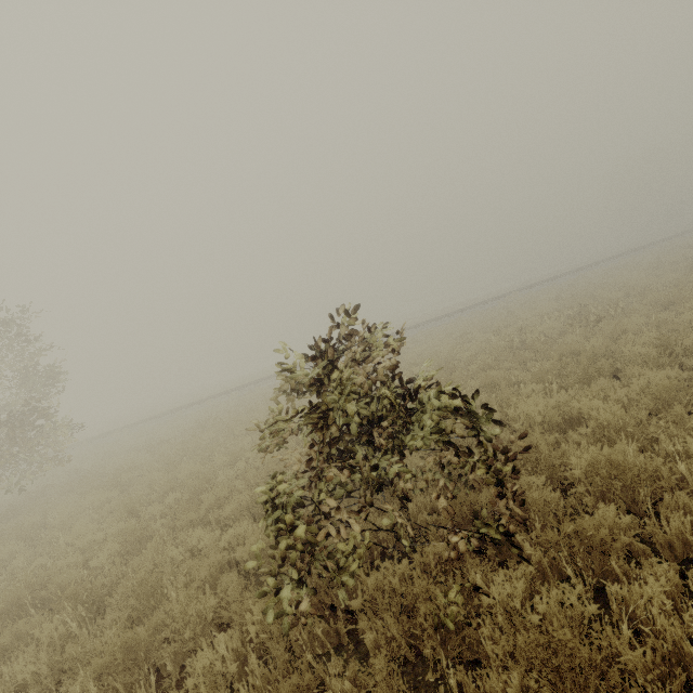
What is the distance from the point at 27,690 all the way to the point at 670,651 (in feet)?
20.9

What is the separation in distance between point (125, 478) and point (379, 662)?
11723 mm

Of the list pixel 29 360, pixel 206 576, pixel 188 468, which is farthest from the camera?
pixel 29 360

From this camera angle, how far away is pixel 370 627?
3.29m

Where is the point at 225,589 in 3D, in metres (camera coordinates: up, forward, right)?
(-3.14, 4.48, -1.56)

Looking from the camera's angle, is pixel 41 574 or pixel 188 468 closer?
pixel 41 574

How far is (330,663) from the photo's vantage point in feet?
10.6

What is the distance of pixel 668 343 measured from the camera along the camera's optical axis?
22.7ft

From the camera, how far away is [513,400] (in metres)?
6.18

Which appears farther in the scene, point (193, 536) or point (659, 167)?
point (659, 167)

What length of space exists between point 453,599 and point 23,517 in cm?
1400

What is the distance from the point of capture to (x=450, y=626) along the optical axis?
111 inches

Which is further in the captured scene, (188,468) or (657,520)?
(188,468)

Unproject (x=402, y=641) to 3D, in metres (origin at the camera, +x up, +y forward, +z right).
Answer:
(-2.46, 2.89, 0.46)

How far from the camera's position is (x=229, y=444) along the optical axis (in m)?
12.4

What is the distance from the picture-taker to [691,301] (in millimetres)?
9039

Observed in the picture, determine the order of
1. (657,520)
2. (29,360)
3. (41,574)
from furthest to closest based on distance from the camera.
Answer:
(29,360) > (41,574) > (657,520)

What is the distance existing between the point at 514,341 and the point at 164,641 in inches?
452

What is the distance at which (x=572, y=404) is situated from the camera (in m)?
5.66

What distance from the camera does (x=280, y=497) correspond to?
331 centimetres

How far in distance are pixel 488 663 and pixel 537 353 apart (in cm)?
908

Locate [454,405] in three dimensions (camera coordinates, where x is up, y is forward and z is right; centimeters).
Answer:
(-58, 338, 105)

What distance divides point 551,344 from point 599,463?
7.99m
